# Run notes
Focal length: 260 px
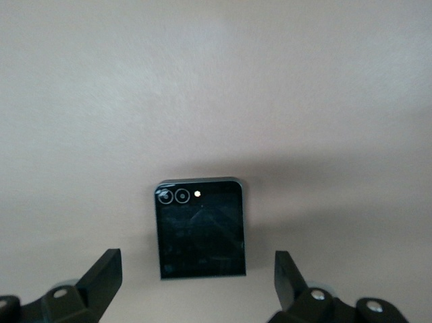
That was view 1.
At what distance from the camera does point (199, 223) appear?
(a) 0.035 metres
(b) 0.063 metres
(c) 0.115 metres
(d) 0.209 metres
(d) 0.209 metres
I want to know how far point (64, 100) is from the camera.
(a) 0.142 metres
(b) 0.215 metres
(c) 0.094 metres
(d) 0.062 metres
(b) 0.215 metres
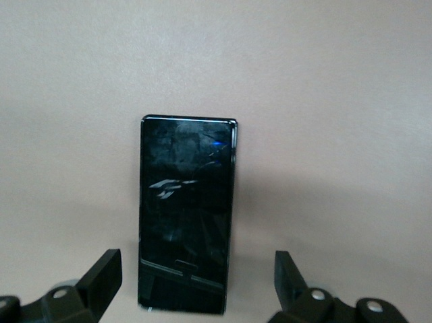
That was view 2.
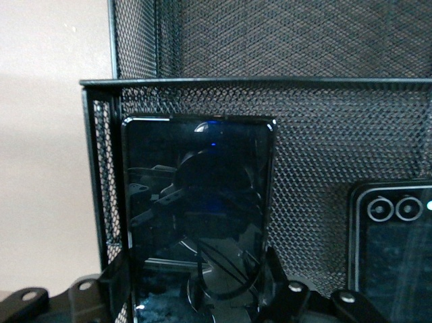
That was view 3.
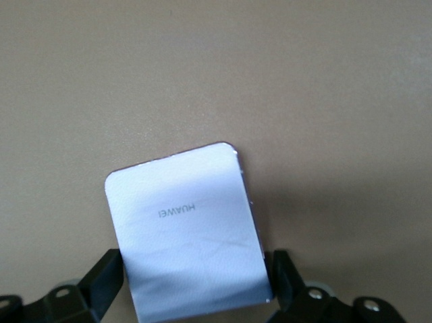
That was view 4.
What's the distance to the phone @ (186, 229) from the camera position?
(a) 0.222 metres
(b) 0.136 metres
(b) 0.136 metres
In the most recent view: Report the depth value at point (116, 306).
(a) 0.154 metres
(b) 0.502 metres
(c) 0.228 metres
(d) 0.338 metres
(a) 0.154 metres
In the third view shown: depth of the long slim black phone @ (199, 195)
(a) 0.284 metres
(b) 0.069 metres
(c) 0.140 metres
(c) 0.140 metres
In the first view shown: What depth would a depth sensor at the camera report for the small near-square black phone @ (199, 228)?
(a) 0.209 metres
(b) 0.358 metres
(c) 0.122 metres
(a) 0.209 metres
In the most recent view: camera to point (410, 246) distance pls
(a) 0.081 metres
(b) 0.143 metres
(b) 0.143 metres
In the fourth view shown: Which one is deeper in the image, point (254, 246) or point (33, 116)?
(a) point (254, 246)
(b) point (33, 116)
(b) point (33, 116)
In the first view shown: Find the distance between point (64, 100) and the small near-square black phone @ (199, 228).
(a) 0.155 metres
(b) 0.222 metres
(a) 0.155 metres
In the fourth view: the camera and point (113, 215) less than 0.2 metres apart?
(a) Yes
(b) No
(a) Yes
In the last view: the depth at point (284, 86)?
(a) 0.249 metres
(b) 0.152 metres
(b) 0.152 metres
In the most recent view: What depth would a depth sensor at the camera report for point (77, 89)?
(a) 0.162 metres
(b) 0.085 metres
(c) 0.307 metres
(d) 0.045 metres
(a) 0.162 metres
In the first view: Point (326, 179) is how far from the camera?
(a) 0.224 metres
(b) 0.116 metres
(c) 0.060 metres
(a) 0.224 metres
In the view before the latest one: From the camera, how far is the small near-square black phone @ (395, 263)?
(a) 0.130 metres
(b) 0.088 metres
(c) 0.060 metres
(a) 0.130 metres
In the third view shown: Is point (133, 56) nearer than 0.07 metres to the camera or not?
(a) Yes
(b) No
(b) No
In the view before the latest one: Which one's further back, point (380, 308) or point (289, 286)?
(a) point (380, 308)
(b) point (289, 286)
(a) point (380, 308)
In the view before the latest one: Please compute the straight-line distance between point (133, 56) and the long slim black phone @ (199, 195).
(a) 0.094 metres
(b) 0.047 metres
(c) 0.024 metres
(a) 0.094 metres
